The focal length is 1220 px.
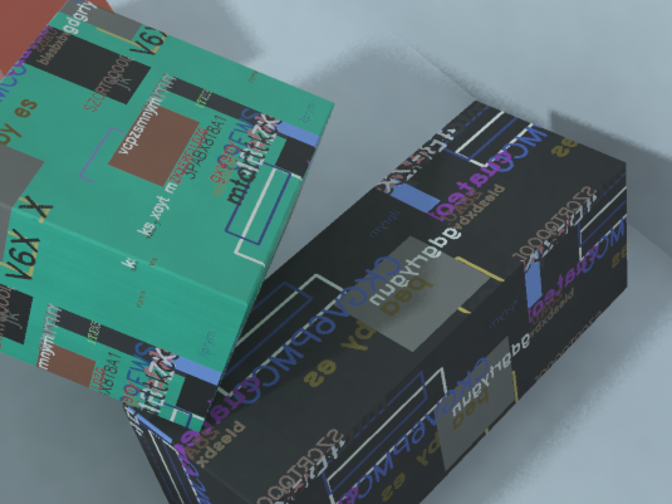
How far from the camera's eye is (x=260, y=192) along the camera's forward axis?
39.2 centimetres

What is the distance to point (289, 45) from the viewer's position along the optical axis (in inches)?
22.85

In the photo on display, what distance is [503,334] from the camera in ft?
1.447

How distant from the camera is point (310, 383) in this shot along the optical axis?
40.7cm

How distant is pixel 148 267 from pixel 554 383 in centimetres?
21.8

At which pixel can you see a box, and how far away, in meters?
(116, 210), 0.367 meters

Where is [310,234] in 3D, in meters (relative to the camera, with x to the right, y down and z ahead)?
(-0.011, -0.008, 0.531)

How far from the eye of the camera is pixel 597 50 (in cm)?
50.1

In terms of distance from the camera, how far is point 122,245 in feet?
1.174

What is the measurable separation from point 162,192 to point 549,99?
0.740 ft

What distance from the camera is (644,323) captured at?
530mm

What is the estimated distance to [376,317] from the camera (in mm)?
423

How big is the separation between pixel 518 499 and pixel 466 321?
10.3 centimetres

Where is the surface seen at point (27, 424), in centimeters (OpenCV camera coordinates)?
(-12.1, 6.7, 47.3)
